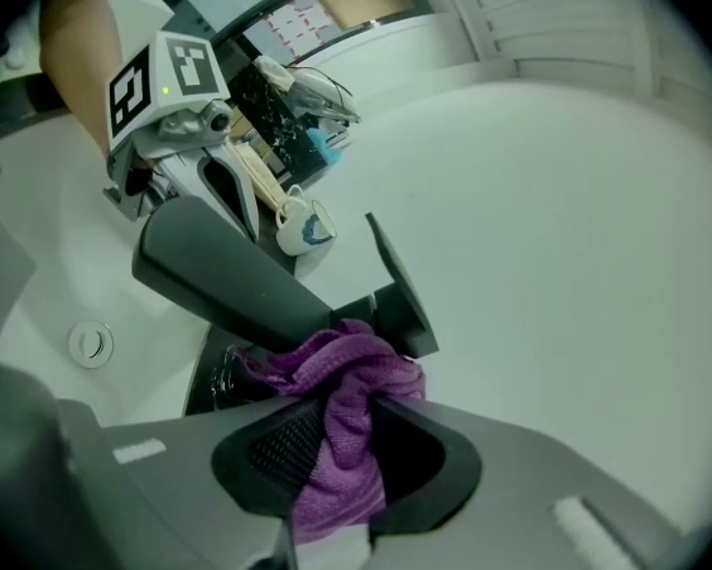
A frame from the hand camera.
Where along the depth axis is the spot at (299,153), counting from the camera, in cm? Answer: That's 65.3cm.
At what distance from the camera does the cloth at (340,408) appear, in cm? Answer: The depth is 8.6cm.
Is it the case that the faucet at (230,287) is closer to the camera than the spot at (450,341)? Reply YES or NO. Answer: YES
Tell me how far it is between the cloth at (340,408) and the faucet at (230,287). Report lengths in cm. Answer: About 7.7cm, straight-line.
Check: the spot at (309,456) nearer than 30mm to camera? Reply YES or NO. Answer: NO
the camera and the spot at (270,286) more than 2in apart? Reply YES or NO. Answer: YES
